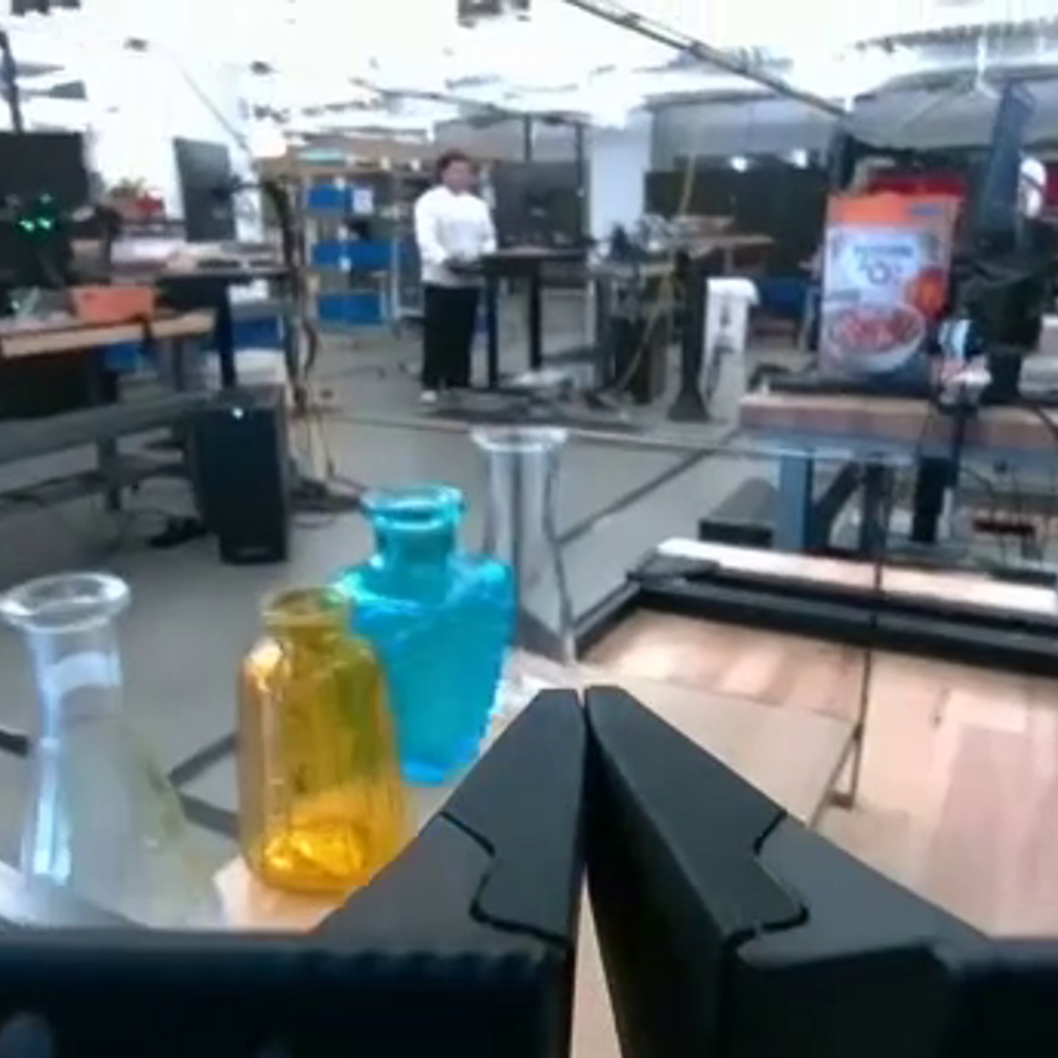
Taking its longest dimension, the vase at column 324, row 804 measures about 114 mm.
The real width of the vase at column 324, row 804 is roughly 56 mm.
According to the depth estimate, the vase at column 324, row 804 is 367 mm from the camera.
